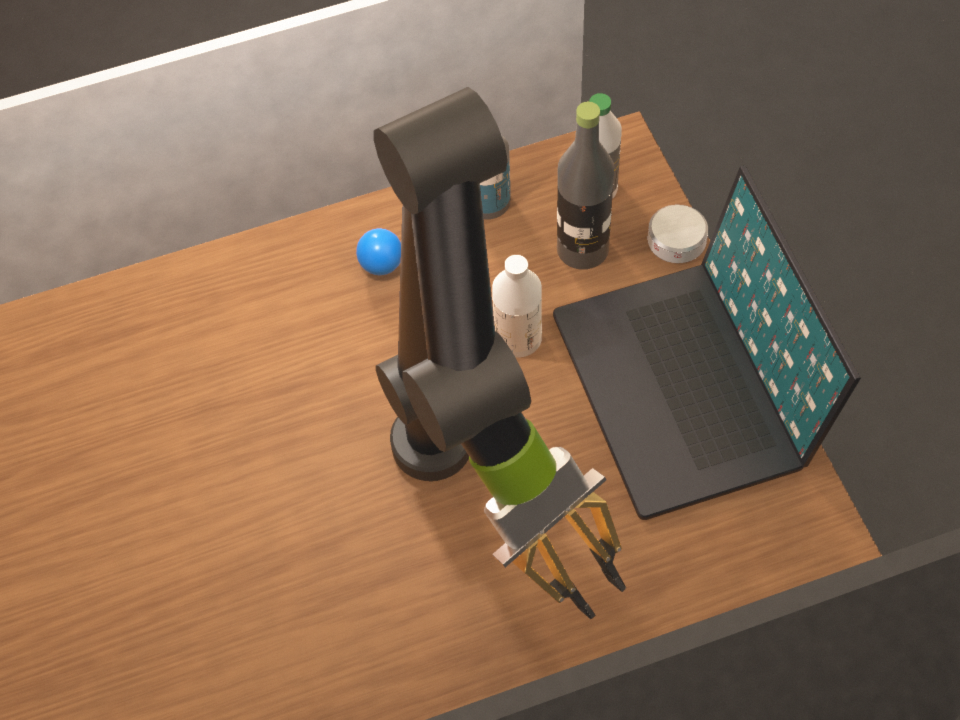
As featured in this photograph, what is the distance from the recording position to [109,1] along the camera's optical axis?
3321 mm

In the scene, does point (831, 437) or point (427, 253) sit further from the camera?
point (831, 437)

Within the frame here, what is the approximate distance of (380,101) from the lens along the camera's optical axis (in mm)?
2441

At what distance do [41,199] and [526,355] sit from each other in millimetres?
862

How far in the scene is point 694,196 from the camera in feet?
9.763

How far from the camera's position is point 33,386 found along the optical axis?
2055 millimetres

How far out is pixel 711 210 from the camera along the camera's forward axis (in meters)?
2.956

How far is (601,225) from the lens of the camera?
2044mm

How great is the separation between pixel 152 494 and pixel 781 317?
2.820 ft

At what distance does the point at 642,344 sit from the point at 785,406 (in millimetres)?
218

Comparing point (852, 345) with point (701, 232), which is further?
point (852, 345)

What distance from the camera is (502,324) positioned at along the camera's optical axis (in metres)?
1.991

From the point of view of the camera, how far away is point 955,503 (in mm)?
2603

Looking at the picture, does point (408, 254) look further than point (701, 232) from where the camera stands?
No

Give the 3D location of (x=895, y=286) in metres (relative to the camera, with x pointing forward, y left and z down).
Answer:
(2.845, -0.802, -0.142)

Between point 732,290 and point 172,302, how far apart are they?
31.29 inches

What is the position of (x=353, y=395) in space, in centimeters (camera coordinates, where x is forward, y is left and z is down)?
(202.8, 17.4, 4.9)
